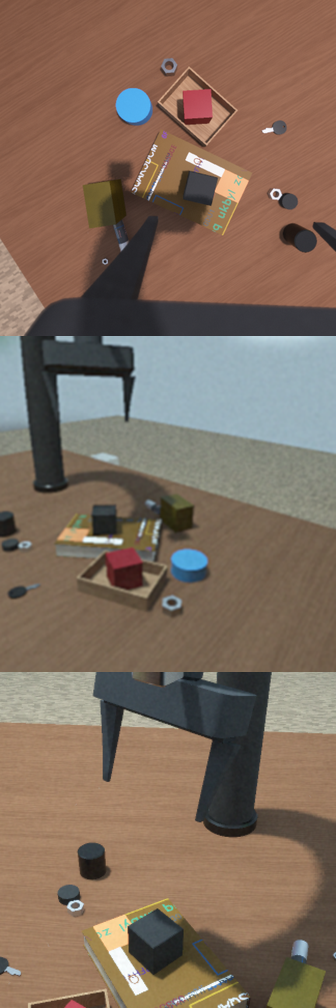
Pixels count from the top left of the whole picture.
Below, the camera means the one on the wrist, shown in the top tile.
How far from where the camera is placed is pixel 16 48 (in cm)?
38.3

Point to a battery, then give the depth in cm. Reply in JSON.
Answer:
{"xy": [121, 234], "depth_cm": 34.9}

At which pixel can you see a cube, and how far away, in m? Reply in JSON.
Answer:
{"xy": [197, 106], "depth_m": 0.305}

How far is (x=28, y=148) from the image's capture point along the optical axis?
38.2 cm

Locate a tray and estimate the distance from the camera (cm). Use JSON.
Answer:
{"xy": [176, 106], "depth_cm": 35.4}

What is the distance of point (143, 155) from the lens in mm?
363

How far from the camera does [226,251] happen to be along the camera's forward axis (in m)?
0.349

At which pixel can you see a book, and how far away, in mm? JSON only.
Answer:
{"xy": [172, 177], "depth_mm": 332}

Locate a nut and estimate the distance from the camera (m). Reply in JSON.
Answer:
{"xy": [276, 196], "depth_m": 0.336}

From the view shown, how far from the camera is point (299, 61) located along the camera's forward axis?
336mm

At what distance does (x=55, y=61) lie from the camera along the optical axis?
0.376 m

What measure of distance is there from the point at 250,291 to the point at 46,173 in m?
0.442

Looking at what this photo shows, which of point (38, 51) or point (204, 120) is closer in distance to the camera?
point (204, 120)

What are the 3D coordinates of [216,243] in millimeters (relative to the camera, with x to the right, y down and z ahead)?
(93, 143, 351)

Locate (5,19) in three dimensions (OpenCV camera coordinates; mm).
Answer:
(-294, -274, 384)

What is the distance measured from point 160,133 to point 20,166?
27.0 cm

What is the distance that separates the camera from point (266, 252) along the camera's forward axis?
343mm

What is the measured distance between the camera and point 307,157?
0.335 m

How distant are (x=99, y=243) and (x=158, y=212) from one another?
4.92 inches

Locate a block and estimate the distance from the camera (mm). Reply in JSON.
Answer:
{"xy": [200, 188], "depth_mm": 284}

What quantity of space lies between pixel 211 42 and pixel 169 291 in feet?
1.556
